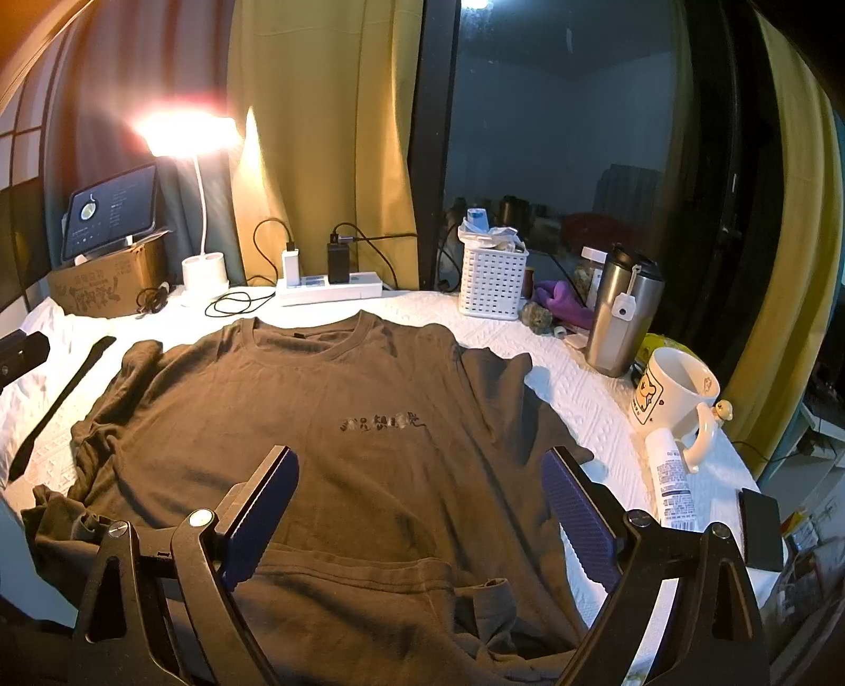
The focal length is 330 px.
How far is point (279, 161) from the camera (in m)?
0.431
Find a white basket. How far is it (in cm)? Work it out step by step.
Location: (491, 282)
Opposite edges: (462, 276), (522, 282)
Size in the image = √((522 - 462)² + (282 - 276)²) = 60 px
Real size ≈ 9.5 cm
Depth = focal length × real size / size in the image = 330 × 9.5 / 60 = 52.2 cm
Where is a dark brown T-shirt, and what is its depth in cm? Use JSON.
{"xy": [412, 561], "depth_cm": 19.0}
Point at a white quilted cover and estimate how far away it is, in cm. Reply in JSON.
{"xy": [591, 401], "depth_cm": 35.1}
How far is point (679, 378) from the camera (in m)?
0.306
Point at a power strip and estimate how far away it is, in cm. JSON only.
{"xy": [365, 284], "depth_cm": 55.2}
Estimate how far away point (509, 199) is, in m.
0.552
